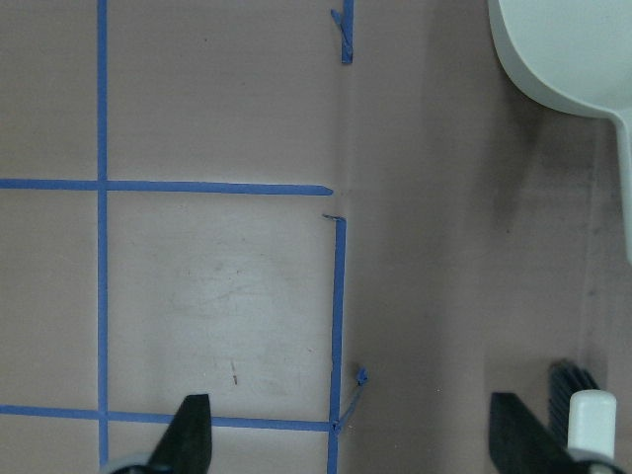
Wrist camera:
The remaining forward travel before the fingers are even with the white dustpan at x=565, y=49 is 29 cm.
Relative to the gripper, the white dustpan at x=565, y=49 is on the right.
